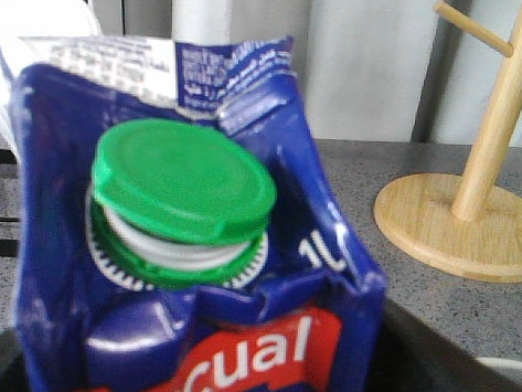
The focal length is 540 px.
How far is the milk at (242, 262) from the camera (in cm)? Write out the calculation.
True size ~ 5.1 cm
Edge pixels: (19, 262), (373, 262)
Size in the image = 373 - 19 = 354 px
Depth = focal length * true size / size in the image = 540 * 5.1 / 354 = 7.8 cm
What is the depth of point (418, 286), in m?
0.370
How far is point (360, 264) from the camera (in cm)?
8.2
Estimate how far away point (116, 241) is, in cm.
8.0
